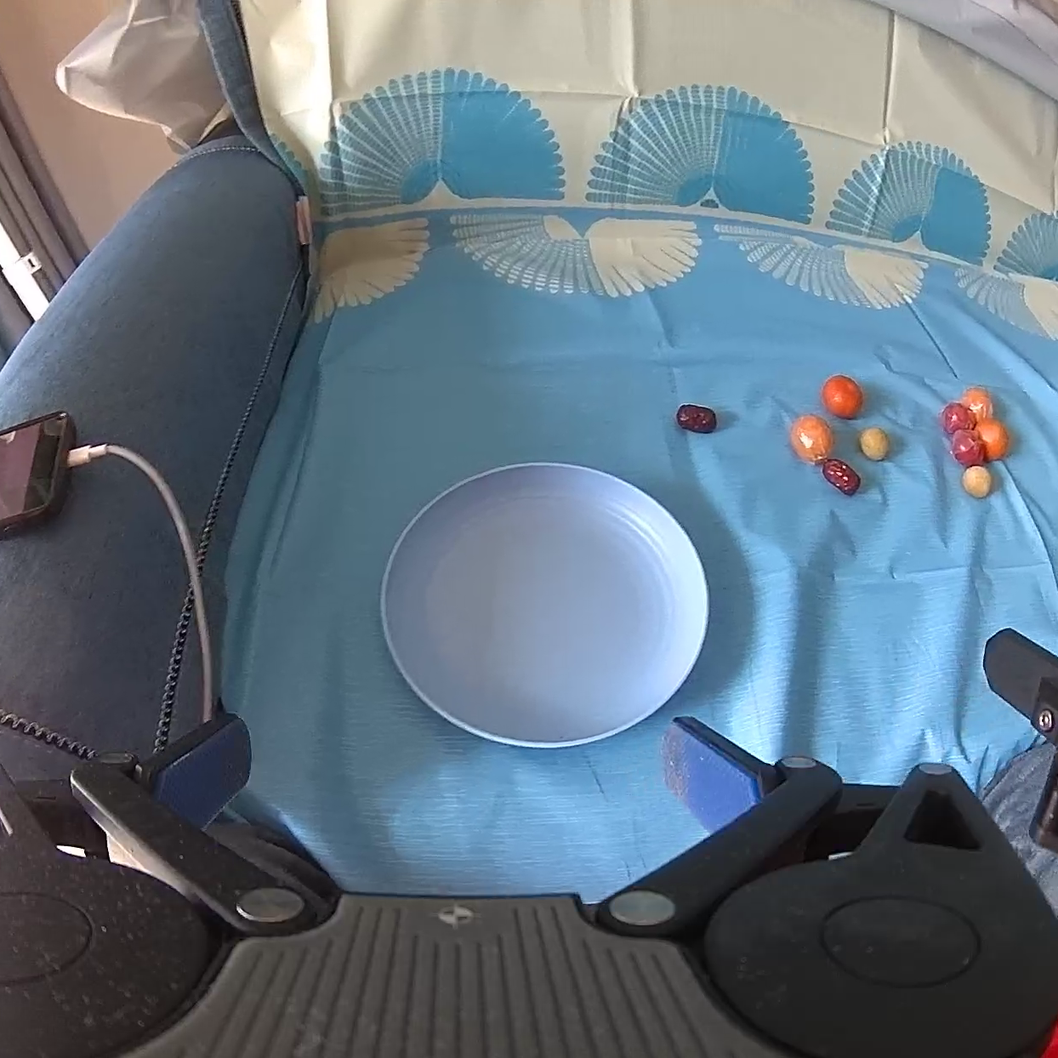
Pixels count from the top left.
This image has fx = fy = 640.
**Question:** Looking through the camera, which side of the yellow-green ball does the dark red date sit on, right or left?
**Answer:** Left.

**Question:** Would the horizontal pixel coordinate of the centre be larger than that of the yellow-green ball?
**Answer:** No.

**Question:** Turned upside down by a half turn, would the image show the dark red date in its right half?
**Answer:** No.

